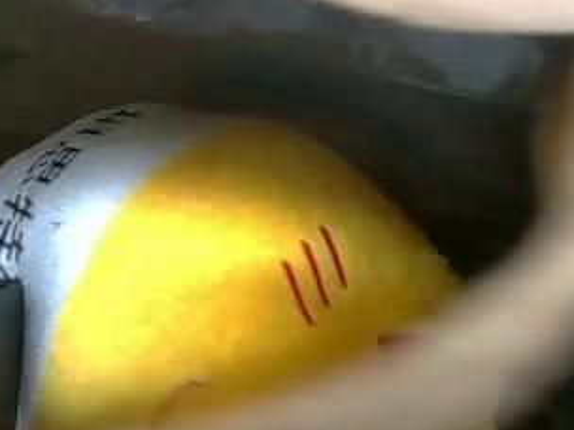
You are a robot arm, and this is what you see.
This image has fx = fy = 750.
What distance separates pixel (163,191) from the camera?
Around 8.5 centimeters.
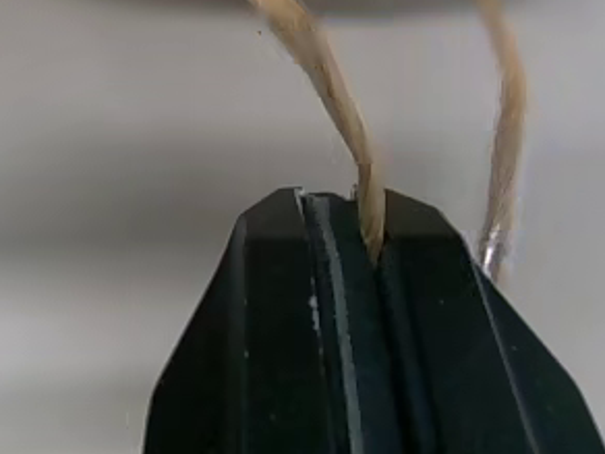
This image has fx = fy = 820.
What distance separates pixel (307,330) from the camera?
Around 6.7 centimeters.
